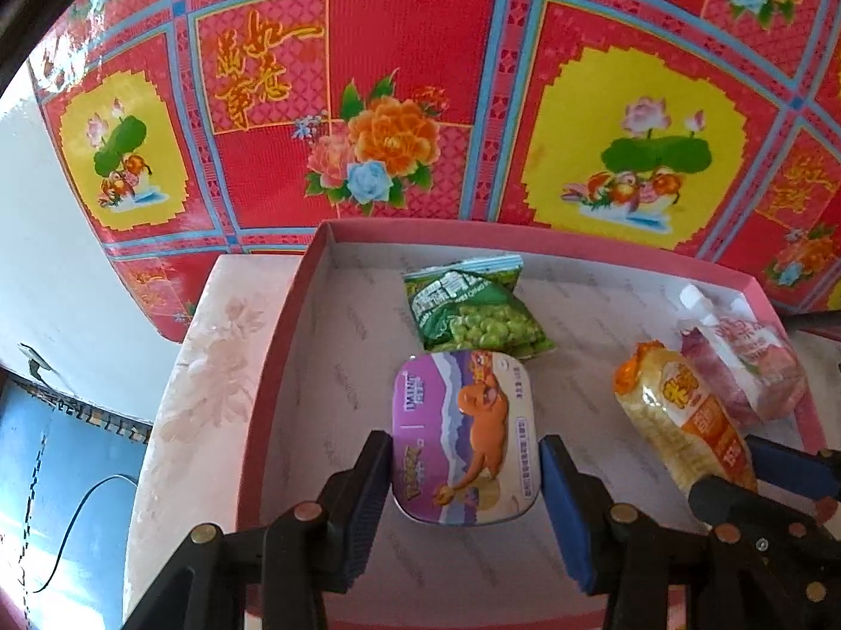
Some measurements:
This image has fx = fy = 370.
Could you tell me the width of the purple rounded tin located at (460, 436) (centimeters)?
The purple rounded tin located at (460, 436): about 5 centimeters.
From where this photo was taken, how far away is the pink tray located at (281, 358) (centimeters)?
Approximately 13 centimeters.
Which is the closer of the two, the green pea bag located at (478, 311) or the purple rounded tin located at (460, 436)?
It looks like the purple rounded tin is nearer.
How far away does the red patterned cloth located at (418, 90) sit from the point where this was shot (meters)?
Maybe 0.12 meters.
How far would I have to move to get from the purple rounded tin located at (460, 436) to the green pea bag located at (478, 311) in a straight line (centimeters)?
roughly 6 centimeters
